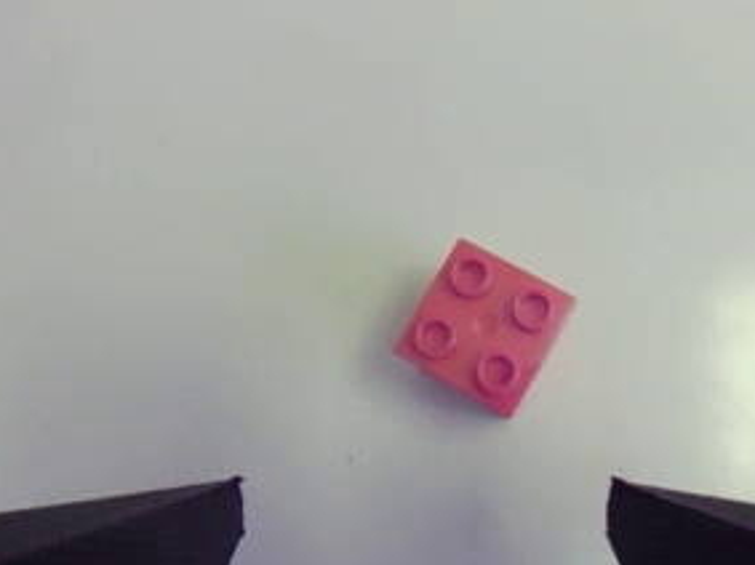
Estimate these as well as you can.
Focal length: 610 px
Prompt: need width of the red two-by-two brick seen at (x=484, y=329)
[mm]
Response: Approx. 31mm

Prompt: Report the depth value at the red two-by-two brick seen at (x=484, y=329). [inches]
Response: Approx. 5.4in

